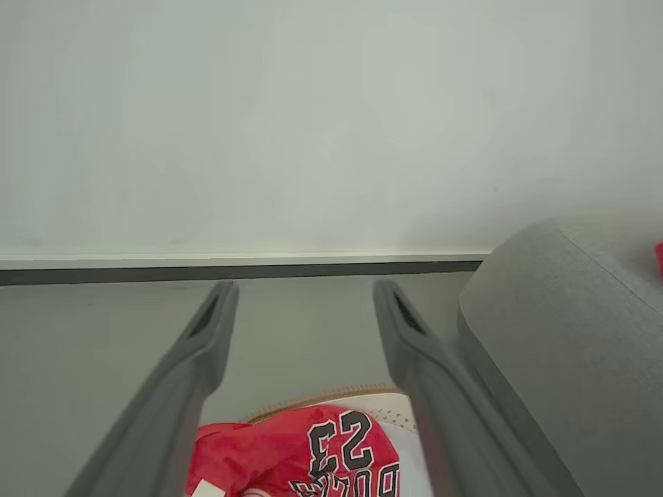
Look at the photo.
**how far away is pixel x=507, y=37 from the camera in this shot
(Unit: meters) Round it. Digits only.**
0.58

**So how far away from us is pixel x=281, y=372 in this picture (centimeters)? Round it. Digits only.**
58

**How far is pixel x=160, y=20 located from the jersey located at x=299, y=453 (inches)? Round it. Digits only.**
23

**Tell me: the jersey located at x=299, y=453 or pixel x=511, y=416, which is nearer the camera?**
jersey located at x=299, y=453

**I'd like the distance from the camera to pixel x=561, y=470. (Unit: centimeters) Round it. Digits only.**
48

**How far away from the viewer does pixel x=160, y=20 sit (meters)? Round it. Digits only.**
0.42

